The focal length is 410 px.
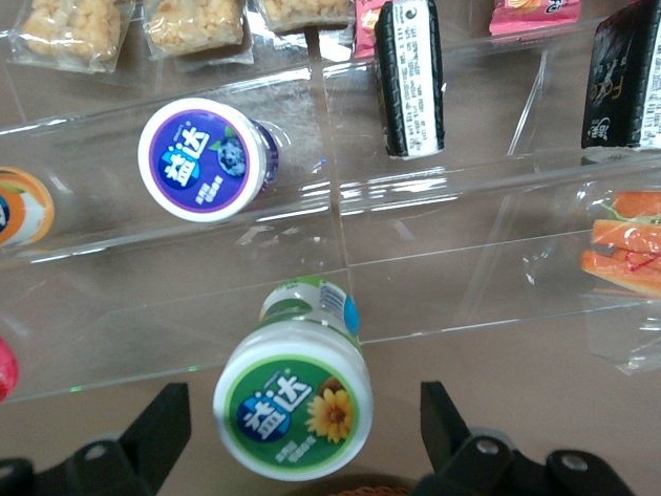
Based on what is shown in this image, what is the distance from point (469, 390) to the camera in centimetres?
38.8

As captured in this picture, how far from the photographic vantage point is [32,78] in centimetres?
33.4

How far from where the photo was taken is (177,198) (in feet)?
0.60

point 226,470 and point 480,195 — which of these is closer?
point 480,195

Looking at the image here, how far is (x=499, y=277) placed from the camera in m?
0.36

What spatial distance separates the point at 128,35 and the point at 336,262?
9.88 inches

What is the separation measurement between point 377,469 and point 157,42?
42.4 cm

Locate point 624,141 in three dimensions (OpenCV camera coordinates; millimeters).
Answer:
(154, -56, 208)

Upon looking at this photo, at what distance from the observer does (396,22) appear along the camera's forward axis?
0.19 metres

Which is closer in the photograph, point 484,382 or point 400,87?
point 400,87

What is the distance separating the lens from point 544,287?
1.193 ft

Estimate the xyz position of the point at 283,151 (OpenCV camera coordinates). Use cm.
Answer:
(-3.9, -8.1, 34.1)

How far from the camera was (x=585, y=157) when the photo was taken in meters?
0.24

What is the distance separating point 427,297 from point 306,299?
0.21m

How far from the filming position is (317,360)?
0.438 feet

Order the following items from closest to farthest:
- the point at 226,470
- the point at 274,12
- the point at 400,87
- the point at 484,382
the point at 400,87 < the point at 274,12 < the point at 484,382 < the point at 226,470
